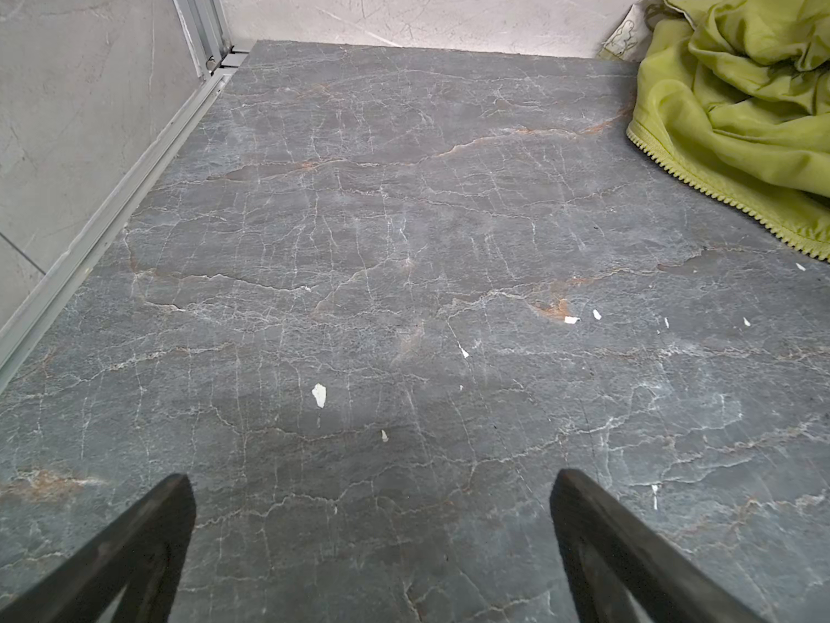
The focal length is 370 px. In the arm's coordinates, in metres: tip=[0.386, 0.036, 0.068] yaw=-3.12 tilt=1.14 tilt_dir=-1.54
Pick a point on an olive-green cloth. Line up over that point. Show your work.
Olive-green cloth: pixel (768, 113)
Going straight down, the gripper lands at: (374, 538)
Error right in the image ≈ 0.253 m
Error up in the image ≈ 0.205 m
Image right, in the arm's axes = (cos(yaw), sin(yaw)) = (cos(-3.12), sin(-3.12)) = (-1.000, -0.022)
Image up, in the arm's axes = (-sin(yaw), cos(yaw)) = (0.022, -1.000)
Move = error right × image right + error up × image up = 0.253 × (-1.000, -0.022) + 0.205 × (0.022, -1.000) = (-0.248, -0.211) m
Goal = tip + move = (0.386, 0.036) + (-0.248, -0.211) = (0.138, -0.175) m
Distance to move = √((-0.248)² + (-0.211)²) = 0.326 m
Already lined up (within 0.02 m)? 0.326 ≥ 0.02, so no
